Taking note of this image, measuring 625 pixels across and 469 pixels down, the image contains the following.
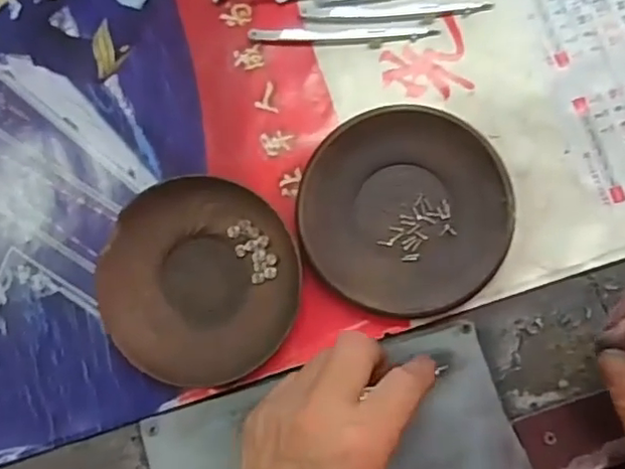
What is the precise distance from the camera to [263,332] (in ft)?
1.12

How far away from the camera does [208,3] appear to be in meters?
0.37

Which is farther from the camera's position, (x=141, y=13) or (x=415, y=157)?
(x=141, y=13)

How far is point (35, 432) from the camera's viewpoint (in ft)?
1.19

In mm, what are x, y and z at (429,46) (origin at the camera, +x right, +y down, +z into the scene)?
(67, -108, 355)

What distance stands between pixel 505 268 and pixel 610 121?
0.10 metres

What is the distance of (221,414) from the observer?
1.146 ft

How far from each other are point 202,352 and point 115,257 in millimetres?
75

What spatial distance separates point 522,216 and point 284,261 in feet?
0.44

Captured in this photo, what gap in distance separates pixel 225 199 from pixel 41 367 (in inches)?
5.87

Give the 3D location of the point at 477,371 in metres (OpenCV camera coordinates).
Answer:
(0.089, 0.074, 0.332)

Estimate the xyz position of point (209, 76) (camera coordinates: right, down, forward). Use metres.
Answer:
(-0.061, -0.094, 0.367)

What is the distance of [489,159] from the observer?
13.04 inches

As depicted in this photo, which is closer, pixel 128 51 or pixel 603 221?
pixel 603 221

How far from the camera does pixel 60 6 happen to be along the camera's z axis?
38.4 cm

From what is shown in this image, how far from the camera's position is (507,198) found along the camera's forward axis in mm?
328

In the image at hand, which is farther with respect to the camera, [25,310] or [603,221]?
[25,310]

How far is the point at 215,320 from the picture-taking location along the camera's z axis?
347mm

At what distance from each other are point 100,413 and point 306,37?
0.25 meters

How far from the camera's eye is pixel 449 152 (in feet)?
1.11

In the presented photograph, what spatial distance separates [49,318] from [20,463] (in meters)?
0.09
